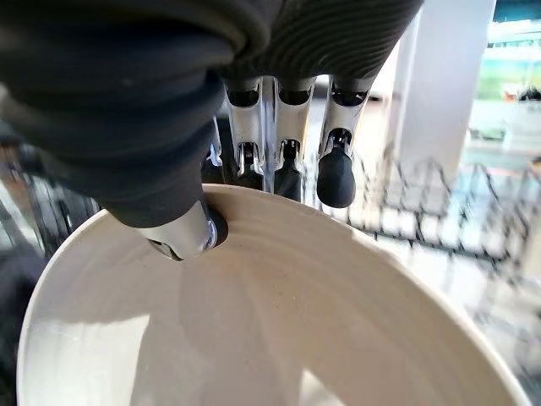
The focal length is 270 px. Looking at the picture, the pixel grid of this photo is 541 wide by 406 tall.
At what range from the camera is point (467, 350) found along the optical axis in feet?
0.271

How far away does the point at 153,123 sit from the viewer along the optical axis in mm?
51

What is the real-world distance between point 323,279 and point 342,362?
3.7 centimetres

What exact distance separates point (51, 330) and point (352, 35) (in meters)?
0.174

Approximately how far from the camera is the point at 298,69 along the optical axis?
8.2 cm

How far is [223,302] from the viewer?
135 mm

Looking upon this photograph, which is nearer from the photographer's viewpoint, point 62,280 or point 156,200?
point 156,200

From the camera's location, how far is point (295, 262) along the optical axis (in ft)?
0.387

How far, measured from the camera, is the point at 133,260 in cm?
13.3

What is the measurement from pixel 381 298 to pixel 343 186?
0.161 ft

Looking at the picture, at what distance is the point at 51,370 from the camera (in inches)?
5.13

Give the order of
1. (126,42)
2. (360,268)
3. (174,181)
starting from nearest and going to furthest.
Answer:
(126,42) → (174,181) → (360,268)

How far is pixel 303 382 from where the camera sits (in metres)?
0.123

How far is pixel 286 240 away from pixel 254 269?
2.6cm

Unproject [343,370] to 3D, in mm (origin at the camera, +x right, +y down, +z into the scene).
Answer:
(37, 67, 116)

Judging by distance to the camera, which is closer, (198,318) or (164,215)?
(164,215)

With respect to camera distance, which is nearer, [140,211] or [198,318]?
[140,211]

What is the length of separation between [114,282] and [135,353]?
0.038 m

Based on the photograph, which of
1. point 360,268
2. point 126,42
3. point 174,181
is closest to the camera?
point 126,42

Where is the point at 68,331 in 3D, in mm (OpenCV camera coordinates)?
(-95, 57, 133)

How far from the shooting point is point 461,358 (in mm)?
84

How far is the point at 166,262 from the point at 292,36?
0.367 feet

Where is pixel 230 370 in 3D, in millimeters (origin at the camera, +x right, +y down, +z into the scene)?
(-14, 76, 131)
